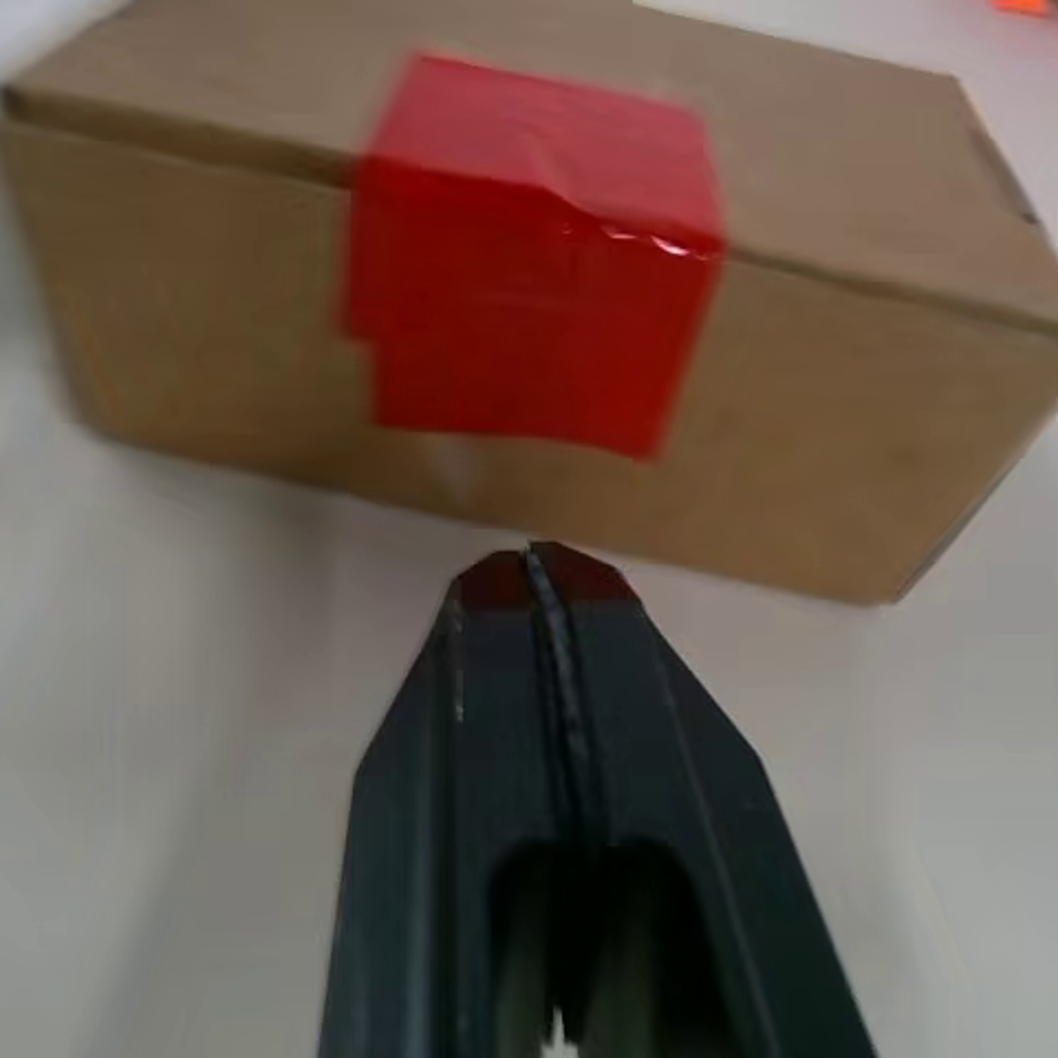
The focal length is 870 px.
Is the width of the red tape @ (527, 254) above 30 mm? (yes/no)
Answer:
yes
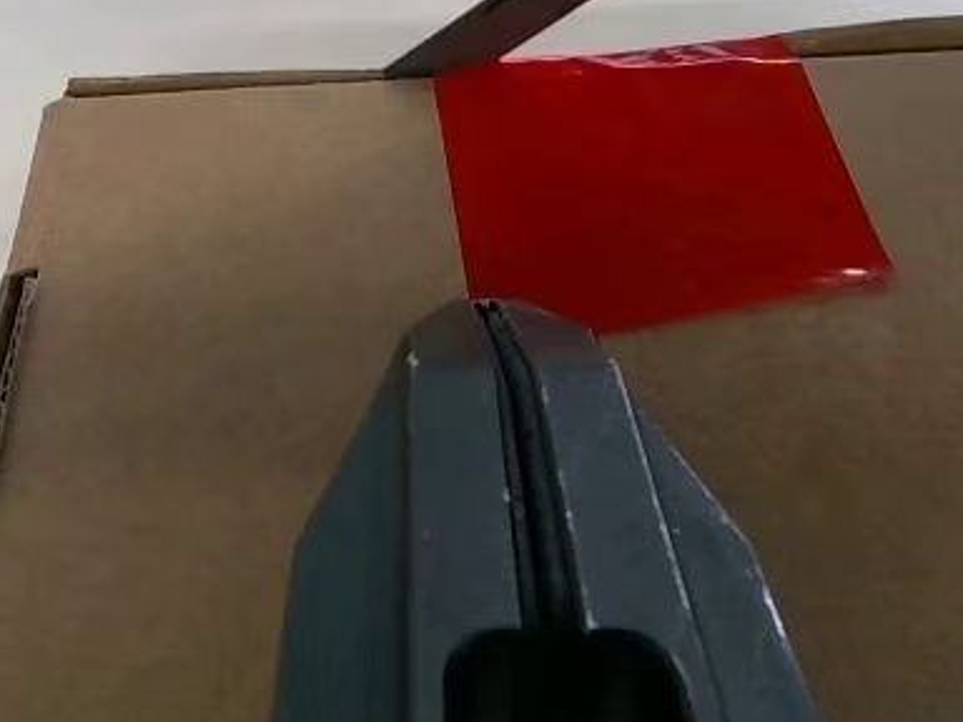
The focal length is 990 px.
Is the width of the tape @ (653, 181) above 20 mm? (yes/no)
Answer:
yes
